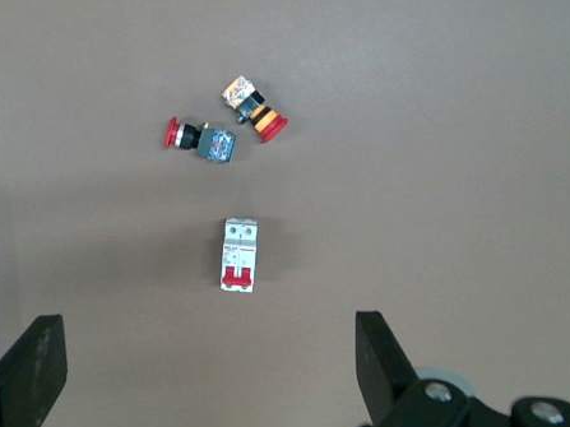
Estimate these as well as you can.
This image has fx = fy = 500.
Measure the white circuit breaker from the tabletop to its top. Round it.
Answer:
The white circuit breaker rises 7 cm from the tabletop.
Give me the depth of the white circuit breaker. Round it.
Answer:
Relative to the camera, the white circuit breaker sits at a depth of 53 cm.
